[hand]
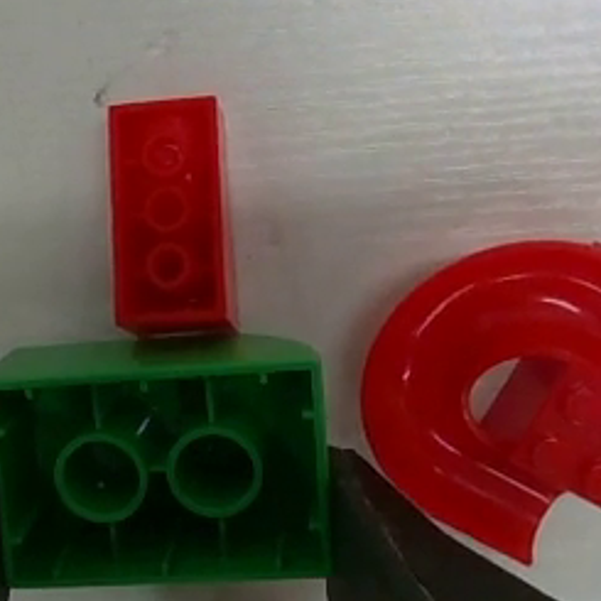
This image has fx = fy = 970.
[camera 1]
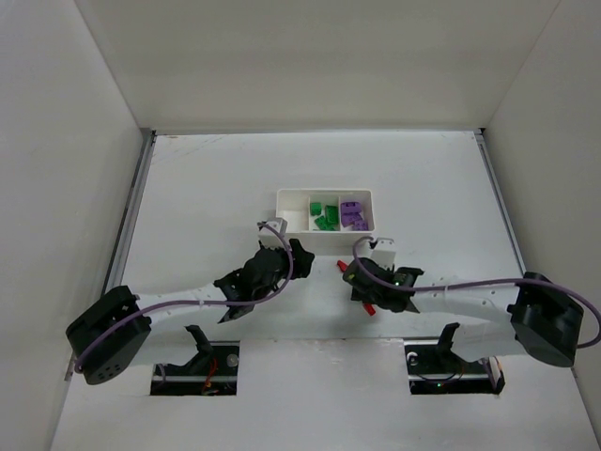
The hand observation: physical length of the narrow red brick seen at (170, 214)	33 mm
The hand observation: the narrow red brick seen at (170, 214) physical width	16 mm
